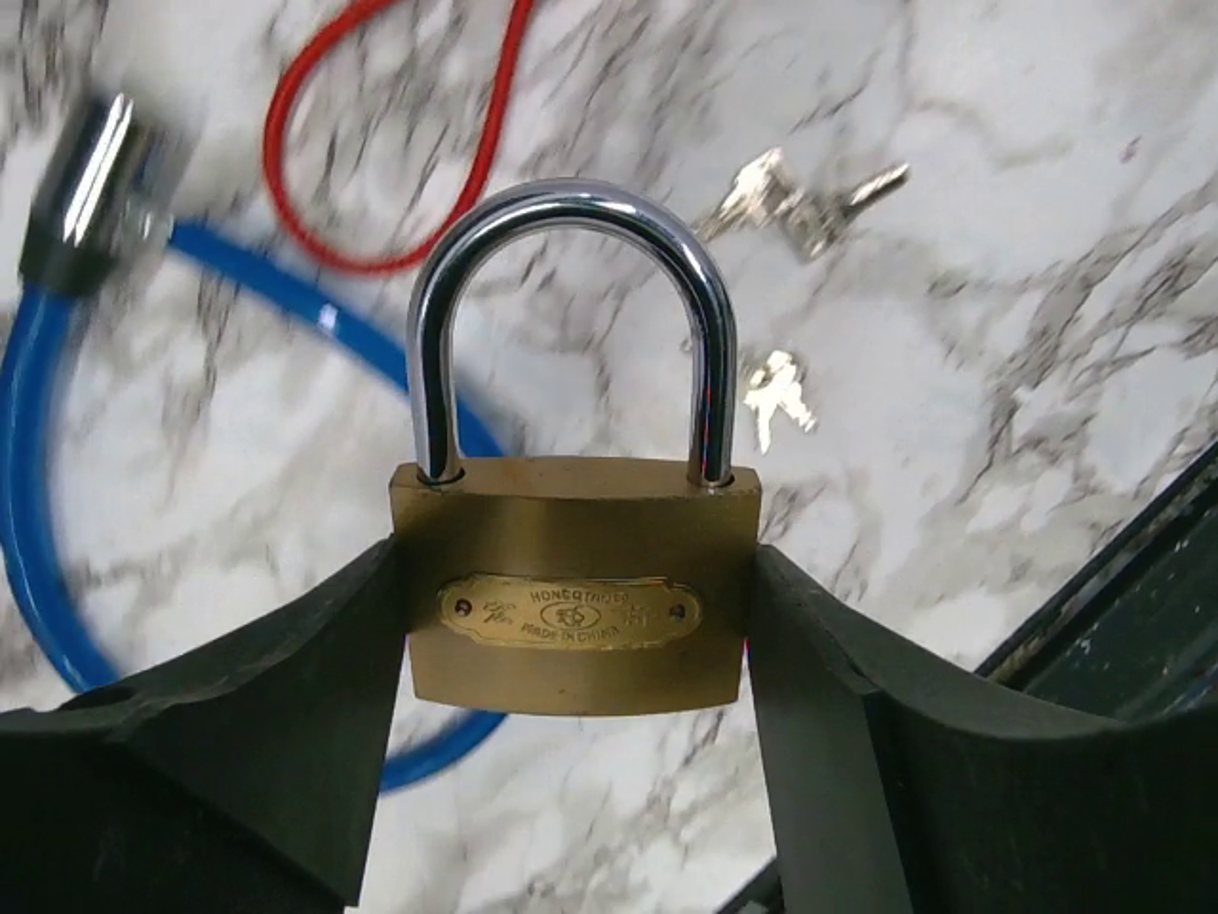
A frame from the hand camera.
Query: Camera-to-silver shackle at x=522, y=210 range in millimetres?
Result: Roughly 117 millimeters
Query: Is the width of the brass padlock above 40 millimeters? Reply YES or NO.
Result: YES
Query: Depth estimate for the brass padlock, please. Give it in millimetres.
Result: Roughly 131 millimeters
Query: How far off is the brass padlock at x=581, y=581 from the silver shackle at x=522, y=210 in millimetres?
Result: Roughly 63 millimeters
